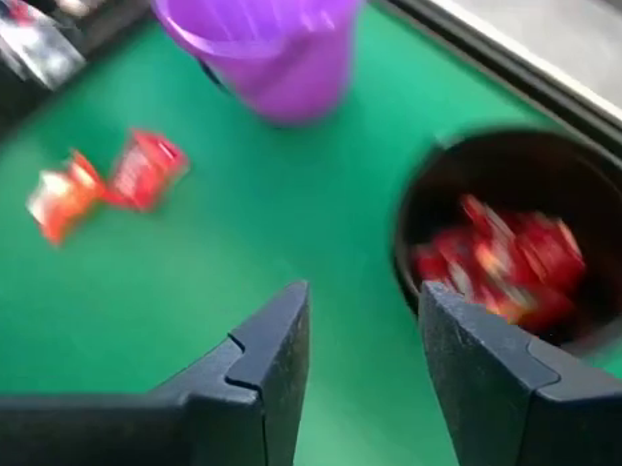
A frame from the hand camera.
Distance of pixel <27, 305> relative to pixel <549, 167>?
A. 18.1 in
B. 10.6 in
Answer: A
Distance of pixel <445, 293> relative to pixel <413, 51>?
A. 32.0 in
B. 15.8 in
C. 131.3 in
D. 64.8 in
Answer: B
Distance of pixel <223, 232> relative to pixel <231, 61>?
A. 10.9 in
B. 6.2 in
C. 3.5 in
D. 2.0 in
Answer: B
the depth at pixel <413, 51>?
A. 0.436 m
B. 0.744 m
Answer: A
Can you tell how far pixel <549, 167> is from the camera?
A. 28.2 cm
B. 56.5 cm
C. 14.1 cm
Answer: A
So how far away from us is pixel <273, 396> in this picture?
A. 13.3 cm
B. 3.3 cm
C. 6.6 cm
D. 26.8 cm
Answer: C
